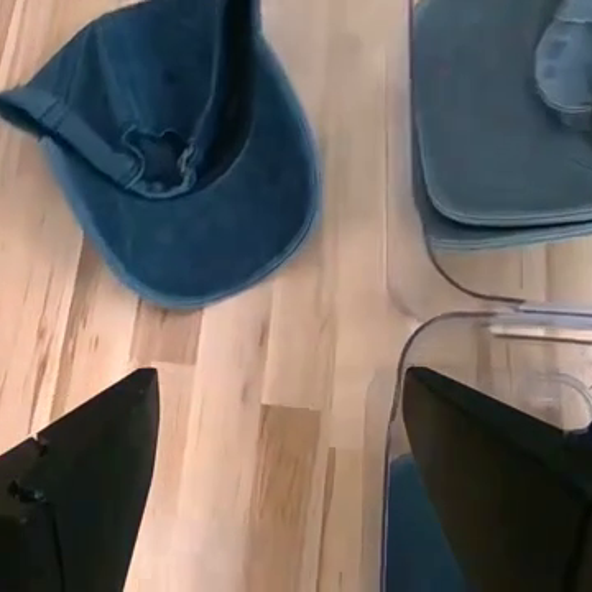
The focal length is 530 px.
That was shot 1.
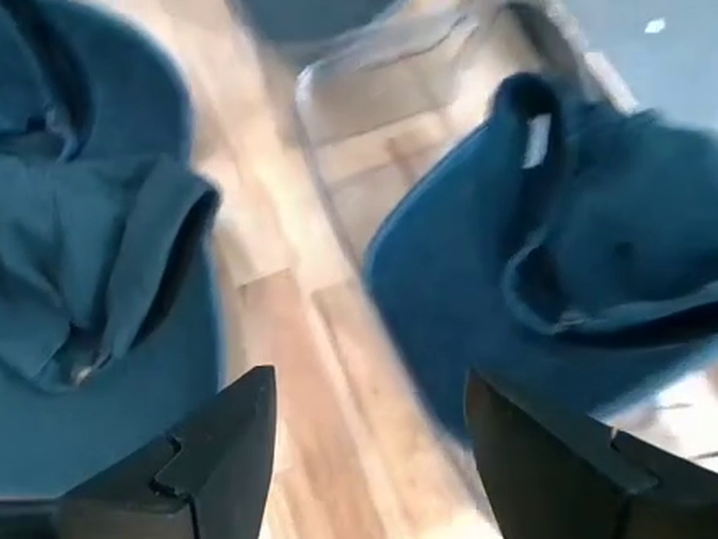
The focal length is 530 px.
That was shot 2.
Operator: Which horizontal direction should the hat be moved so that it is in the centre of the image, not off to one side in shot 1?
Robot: right
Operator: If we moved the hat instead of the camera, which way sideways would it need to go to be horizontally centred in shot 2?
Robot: left
